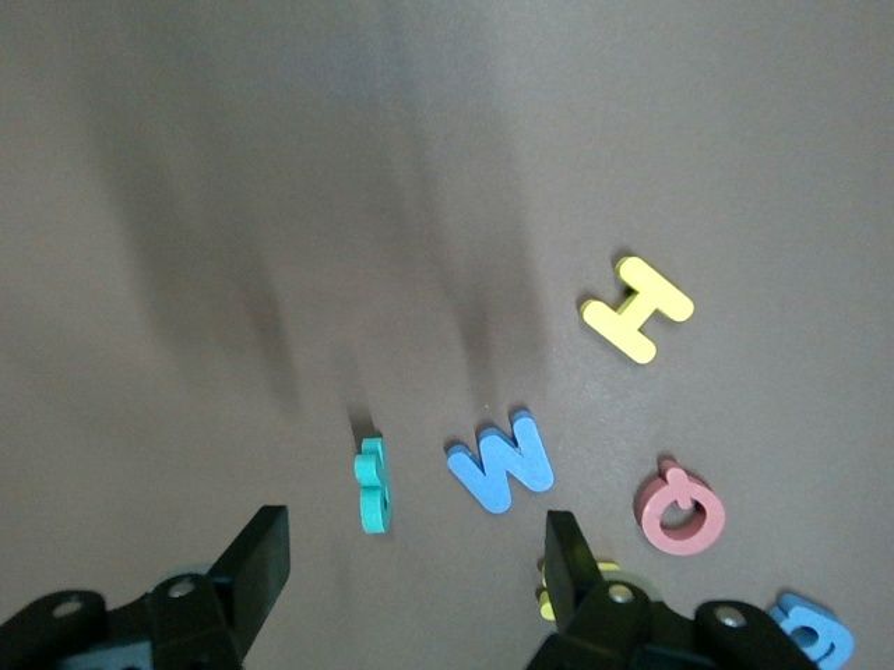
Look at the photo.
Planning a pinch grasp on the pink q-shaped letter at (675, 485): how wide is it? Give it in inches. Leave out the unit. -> 1.4
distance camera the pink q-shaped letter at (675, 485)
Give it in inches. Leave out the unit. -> 8.3
